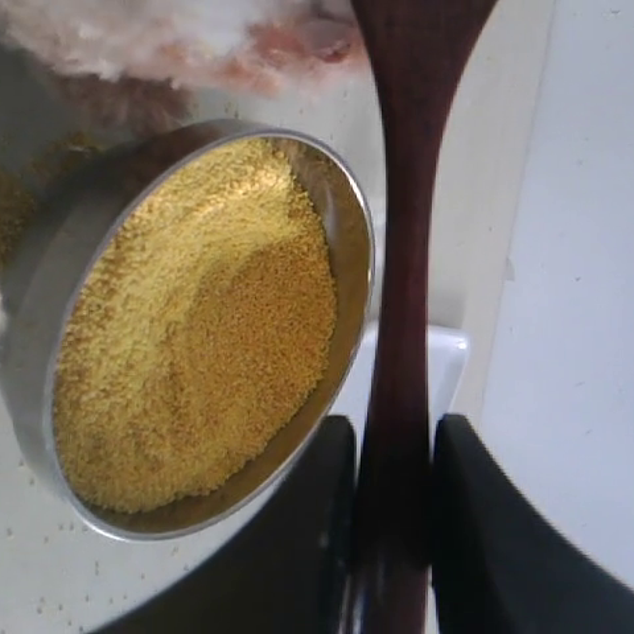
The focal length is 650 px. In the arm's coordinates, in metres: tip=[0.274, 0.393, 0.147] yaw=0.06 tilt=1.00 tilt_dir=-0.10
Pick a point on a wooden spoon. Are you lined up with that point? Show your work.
Wooden spoon: at (419, 40)
Spot straight below the gripper: (29, 291)
Gap right in the image: about 0.018 m
Gap up in the image: about 0.071 m
Image right, in the arm's axes = (cos(yaw), sin(yaw)) = (cos(0.06), sin(0.06)) = (0.998, 0.060)
Image up, in the arm's axes = (-sin(yaw), cos(yaw)) = (-0.060, 0.998)
Move = gap right * image right + gap up * image up = 0.018 * (0.998, 0.060) + 0.071 * (-0.060, 0.998) = (0.014, 0.072) m
New position = tip + move = (0.274, 0.393) + (0.014, 0.072) = (0.288, 0.465) m
Length of the move = sqrt(0.014^2 + 0.072^2) = 0.073 m
Lined up (within 0.02 m)? 0.073 >= 0.02, so no
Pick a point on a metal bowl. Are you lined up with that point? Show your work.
Metal bowl: at (87, 205)
Spot straight below the gripper: (29, 291)
Gap right in the image: about 0.014 m
Gap up in the image: about 0.022 m
Image right, in the arm's axes = (cos(yaw), sin(yaw)) = (cos(0.06), sin(0.06)) = (0.998, 0.060)
Image up, in the arm's axes = (-sin(yaw), cos(yaw)) = (-0.060, 0.998)
Move = gap right * image right + gap up * image up = 0.014 * (0.998, 0.060) + 0.022 * (-0.060, 0.998) = (0.013, 0.023) m
New position = tip + move = (0.274, 0.393) + (0.013, 0.023) = (0.287, 0.416) m
Length of the move = sqrt(0.013^2 + 0.023^2) = 0.026 m
Lined up (within 0.02 m)? 0.026 >= 0.02, so no
